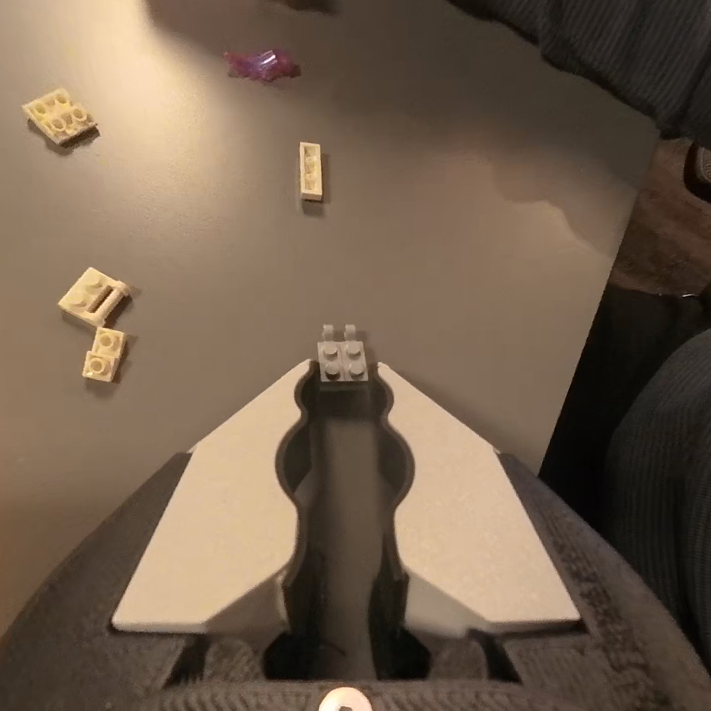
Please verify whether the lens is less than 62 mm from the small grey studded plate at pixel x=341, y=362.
no
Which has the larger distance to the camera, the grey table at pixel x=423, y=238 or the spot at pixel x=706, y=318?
the spot at pixel x=706, y=318
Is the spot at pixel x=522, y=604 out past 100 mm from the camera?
no
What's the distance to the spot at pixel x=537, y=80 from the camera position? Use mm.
251 mm
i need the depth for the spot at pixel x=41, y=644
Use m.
0.055 m
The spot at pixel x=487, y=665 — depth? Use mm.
58 mm
